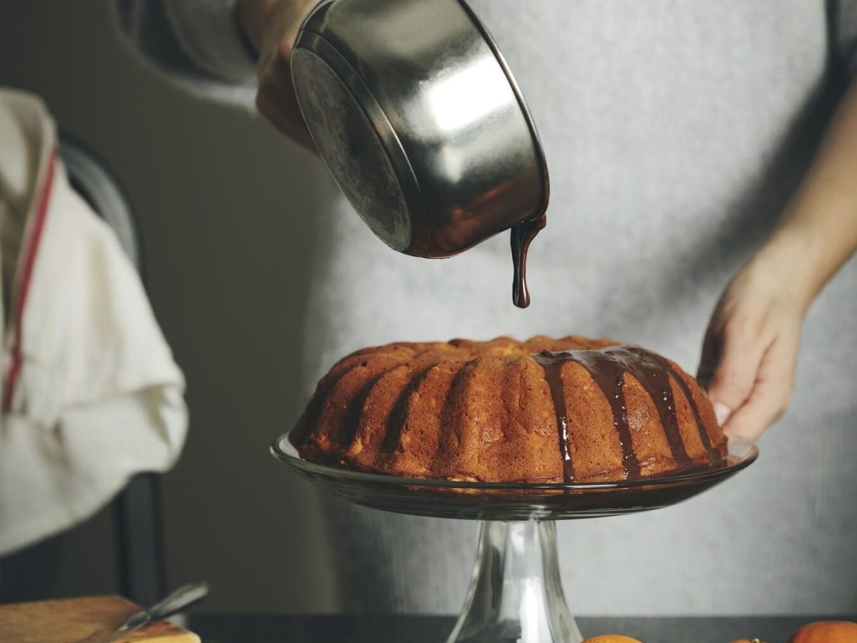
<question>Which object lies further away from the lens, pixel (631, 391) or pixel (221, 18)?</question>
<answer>pixel (221, 18)</answer>
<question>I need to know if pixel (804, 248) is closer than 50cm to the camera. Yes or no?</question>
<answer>No.</answer>
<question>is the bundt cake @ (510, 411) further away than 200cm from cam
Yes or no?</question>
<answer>No.</answer>
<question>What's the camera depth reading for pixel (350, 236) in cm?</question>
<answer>131.5</answer>
